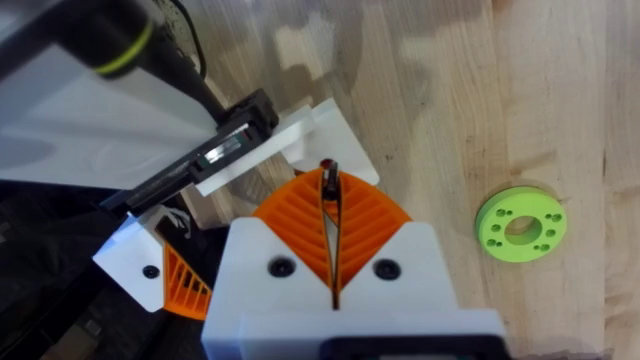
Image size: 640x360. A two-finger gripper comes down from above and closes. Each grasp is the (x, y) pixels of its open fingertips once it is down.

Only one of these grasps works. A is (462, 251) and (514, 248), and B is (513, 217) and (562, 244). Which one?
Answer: B

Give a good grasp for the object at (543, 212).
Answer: [[472, 245], [512, 223]]

